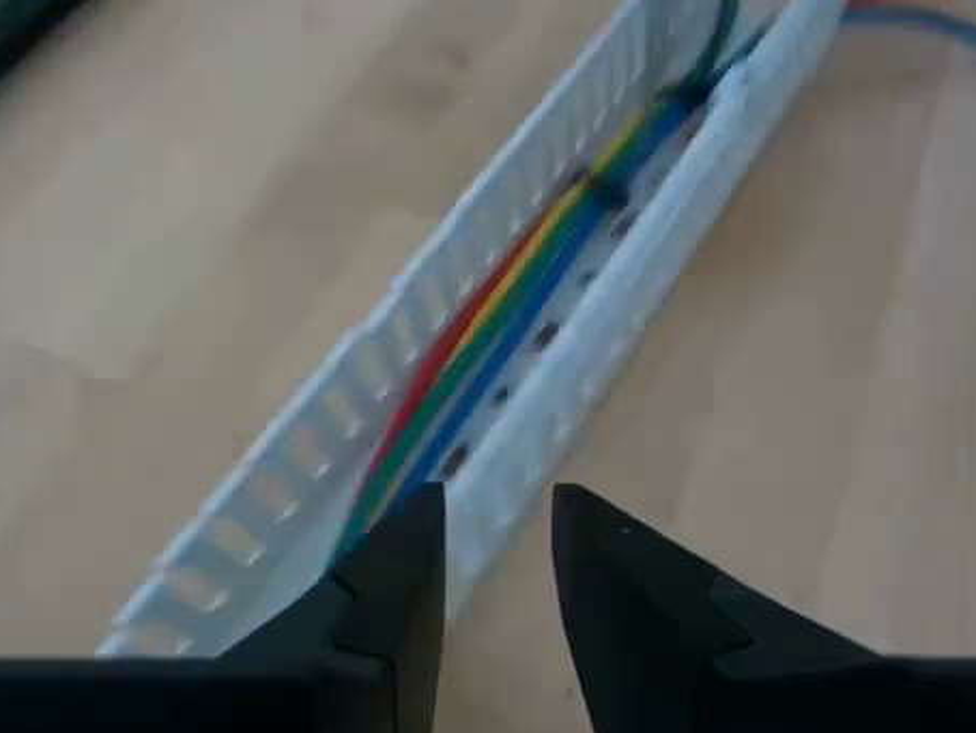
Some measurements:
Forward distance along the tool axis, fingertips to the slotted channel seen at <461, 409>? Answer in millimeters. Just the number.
101
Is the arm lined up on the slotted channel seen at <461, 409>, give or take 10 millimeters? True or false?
false
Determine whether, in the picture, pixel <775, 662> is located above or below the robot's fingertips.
below
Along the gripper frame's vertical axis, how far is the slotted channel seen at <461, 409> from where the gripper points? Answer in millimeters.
down 22
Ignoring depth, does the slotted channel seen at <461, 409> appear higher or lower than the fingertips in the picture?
higher
